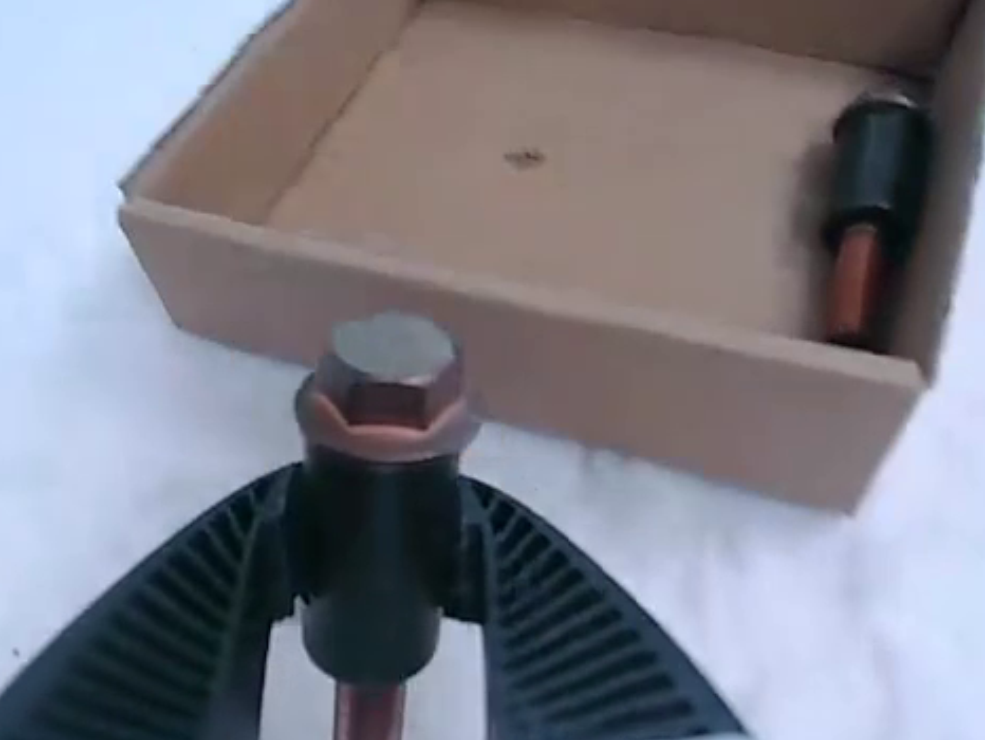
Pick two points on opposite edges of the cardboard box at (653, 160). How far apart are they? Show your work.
Actual size ≈ 16.0 cm
Opposite edges: (227, 66), (966, 230)
Size in the image = √((966 - 227)² + (230 - 66)²) = 757 px
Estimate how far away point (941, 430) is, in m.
0.188
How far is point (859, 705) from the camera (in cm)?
15.7
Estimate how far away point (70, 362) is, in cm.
22.5
